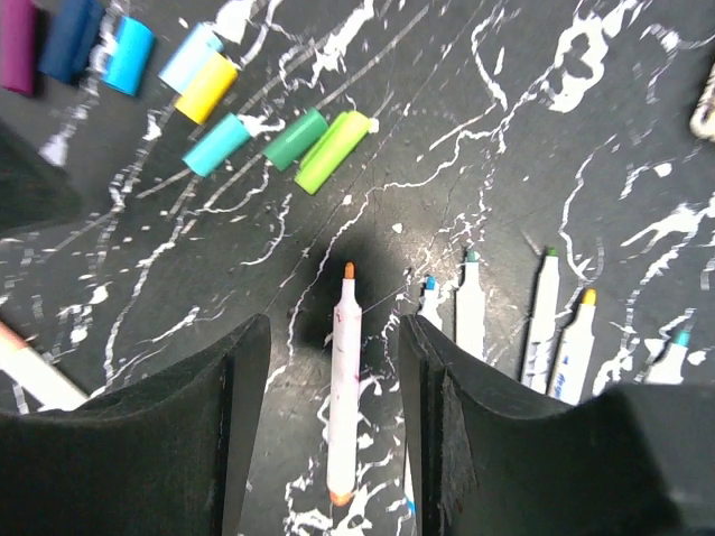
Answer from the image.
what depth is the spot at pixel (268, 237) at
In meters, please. 0.207 m
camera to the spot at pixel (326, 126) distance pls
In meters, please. 0.198 m
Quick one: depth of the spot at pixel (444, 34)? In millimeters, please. 200 mm
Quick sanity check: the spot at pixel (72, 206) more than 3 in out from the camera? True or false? true
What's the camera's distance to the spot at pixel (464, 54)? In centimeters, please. 20.1 cm
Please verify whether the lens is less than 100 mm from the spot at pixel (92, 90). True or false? false
